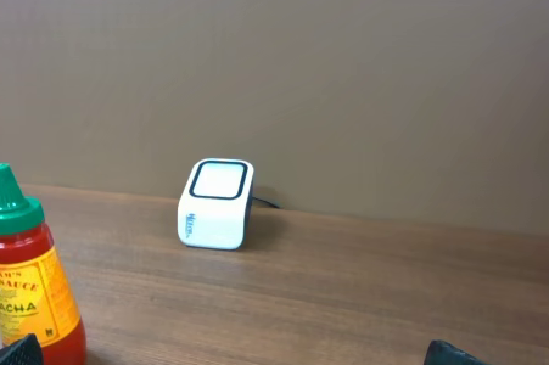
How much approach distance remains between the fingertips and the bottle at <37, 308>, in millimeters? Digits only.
157

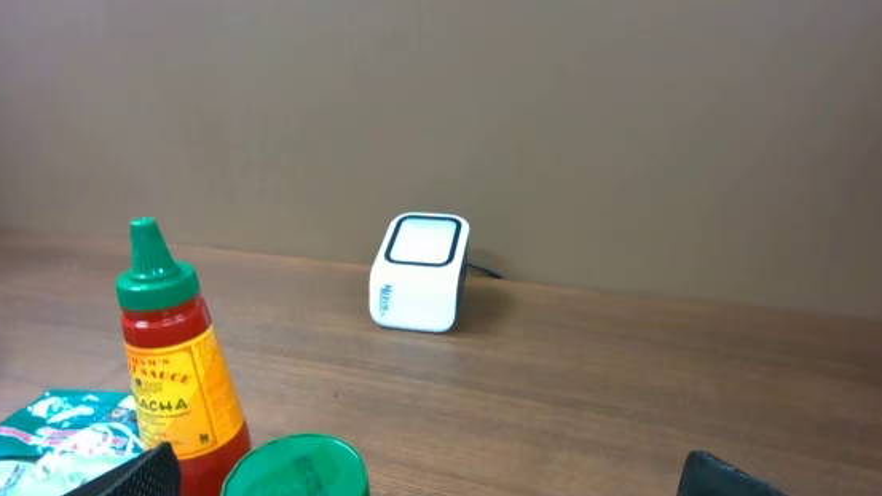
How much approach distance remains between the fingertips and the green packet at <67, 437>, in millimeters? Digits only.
207

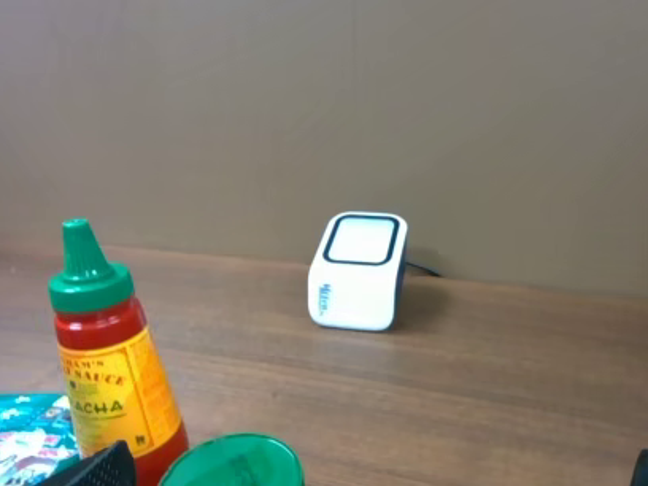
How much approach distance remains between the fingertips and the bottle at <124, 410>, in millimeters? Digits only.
157

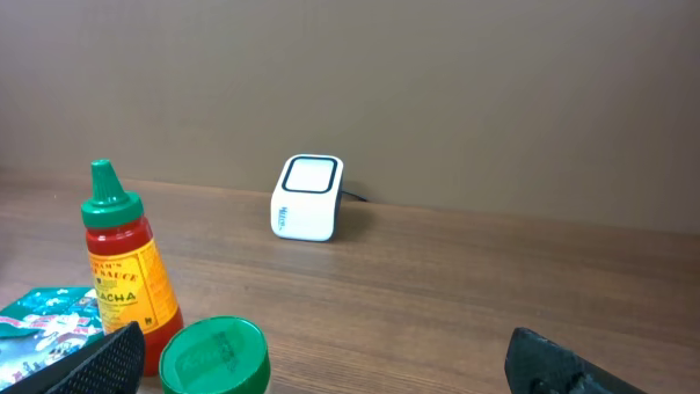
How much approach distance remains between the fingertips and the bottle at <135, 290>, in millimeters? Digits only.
157

